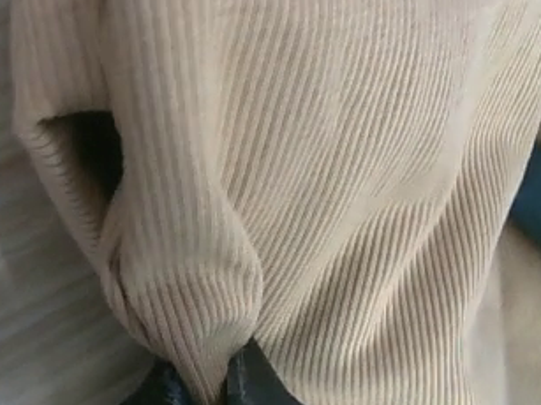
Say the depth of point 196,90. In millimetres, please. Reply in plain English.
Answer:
In camera coordinates, point 196,90 has a depth of 107 mm.
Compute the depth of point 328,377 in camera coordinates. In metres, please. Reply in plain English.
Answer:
Relative to the camera, point 328,377 sits at a depth of 0.149 m.
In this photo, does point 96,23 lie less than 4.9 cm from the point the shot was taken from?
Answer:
No.
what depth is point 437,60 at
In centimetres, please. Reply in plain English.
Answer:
Point 437,60 lies at roughly 13.7 cm from the camera.
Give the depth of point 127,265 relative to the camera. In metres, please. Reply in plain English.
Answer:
Point 127,265 sits 0.111 m from the camera.
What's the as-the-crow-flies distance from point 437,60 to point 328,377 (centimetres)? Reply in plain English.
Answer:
As the crow flies, point 437,60 to point 328,377 is 6.9 cm.
